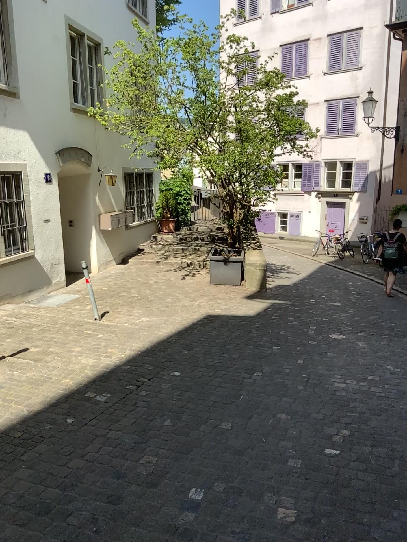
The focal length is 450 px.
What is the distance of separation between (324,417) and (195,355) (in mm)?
1765

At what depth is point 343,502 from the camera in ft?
7.78

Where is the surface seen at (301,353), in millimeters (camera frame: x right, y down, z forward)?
(1046, 912, 4887)

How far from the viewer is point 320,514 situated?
2268mm

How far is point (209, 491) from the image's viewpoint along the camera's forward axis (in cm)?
245

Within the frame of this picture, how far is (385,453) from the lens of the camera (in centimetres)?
286

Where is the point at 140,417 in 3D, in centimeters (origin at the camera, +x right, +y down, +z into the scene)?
(-48, 110, 335)

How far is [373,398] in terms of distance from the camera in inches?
146

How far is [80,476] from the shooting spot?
2.59 metres

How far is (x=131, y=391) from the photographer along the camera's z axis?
384 centimetres

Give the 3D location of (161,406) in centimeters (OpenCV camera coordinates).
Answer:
(-34, 108, 354)

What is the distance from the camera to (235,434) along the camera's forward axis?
309cm

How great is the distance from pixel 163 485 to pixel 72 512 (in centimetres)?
50

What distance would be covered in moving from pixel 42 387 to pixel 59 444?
1.06m

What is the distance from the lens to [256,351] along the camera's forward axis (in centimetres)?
495
